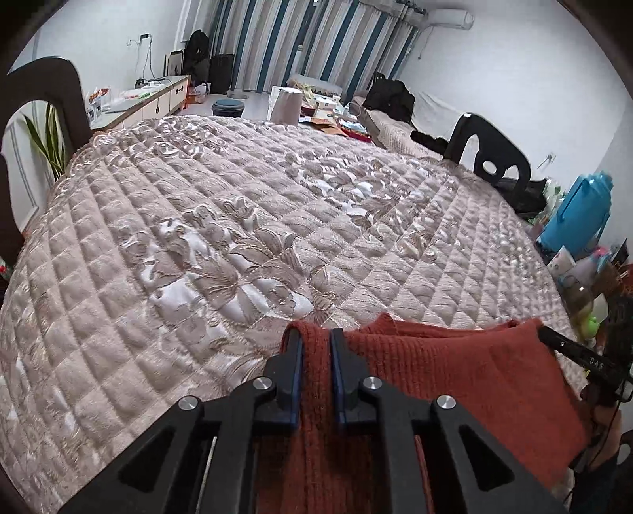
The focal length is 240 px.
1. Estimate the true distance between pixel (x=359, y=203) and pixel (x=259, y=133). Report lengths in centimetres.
Approx. 18.6 cm.
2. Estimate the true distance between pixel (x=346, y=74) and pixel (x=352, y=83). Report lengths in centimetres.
Approx. 18.9 cm.
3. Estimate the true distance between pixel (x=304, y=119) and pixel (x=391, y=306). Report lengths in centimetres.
Approx. 132.3 cm.
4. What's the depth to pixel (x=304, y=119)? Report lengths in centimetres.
Approx. 116.5 cm.
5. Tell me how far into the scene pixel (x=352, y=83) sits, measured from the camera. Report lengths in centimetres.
Approx. 298.9 cm.
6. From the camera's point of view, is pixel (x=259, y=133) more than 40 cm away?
No.
